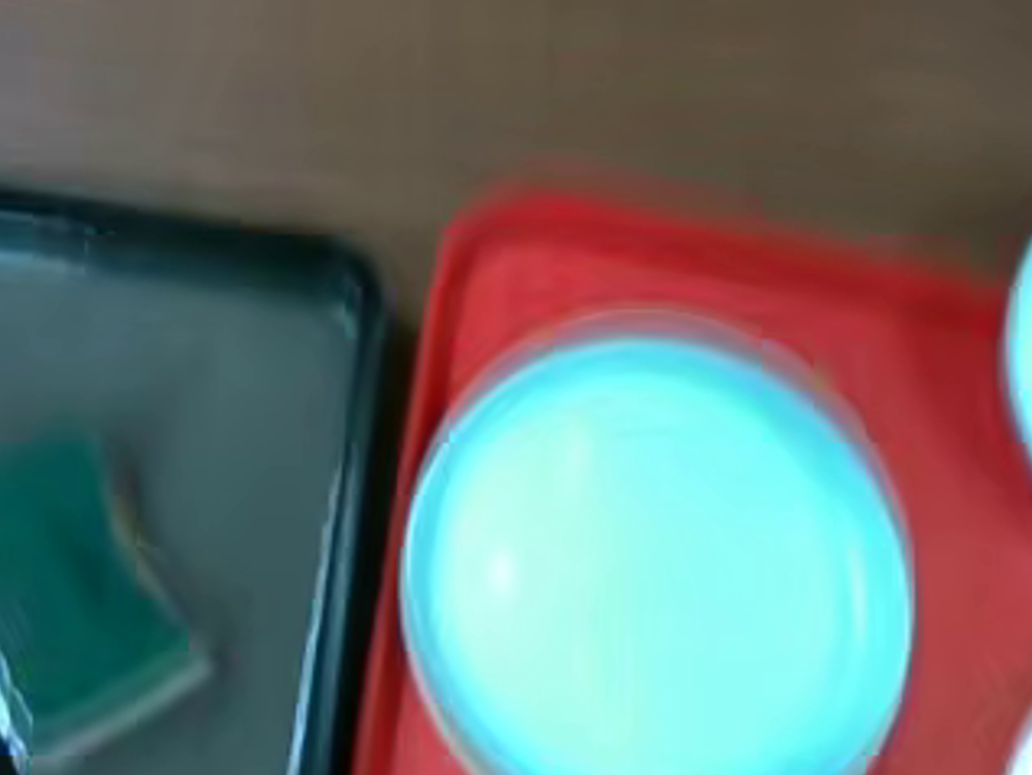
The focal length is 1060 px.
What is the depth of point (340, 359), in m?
0.389
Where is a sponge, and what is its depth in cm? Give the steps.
Pixel: (27, 512)
Opposite edges: (4, 451), (127, 728)
Size in the image = sqrt((127 - 4)^2 + (728 - 451)^2) = 303 px
Physical size: about 9.7 cm
Distance = focal length * physical size / size in the image = 1060 * 9.7 / 303 = 33.9 cm
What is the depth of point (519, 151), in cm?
43.8
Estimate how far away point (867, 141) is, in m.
0.479
